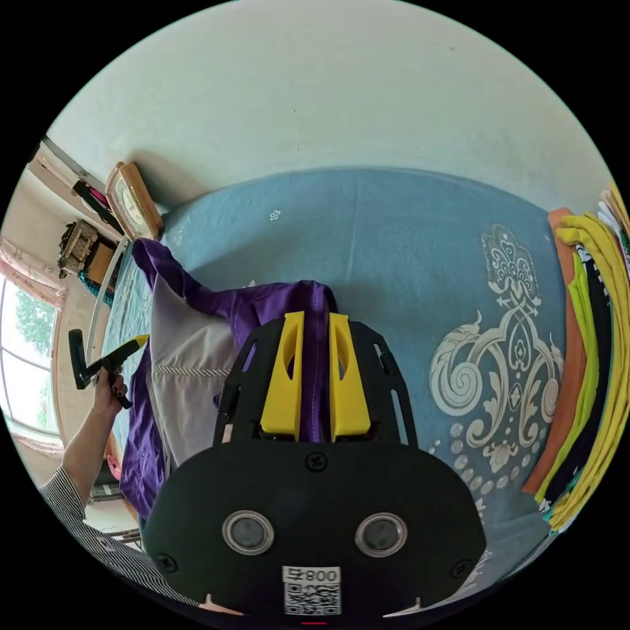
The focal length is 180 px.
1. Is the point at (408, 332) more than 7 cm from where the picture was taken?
yep
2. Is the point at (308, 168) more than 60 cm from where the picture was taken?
nope
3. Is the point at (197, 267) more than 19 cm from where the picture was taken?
yep
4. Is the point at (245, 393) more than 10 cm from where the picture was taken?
nope
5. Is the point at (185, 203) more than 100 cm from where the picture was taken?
nope
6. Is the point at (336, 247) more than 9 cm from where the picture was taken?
yep
